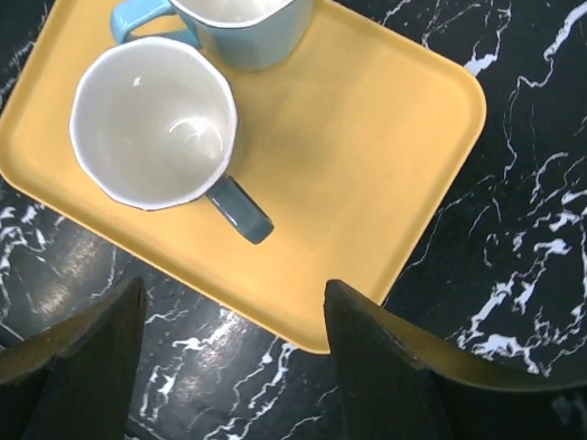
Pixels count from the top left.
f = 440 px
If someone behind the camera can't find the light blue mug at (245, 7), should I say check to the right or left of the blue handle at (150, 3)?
Right
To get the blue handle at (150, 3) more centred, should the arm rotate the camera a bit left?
Yes
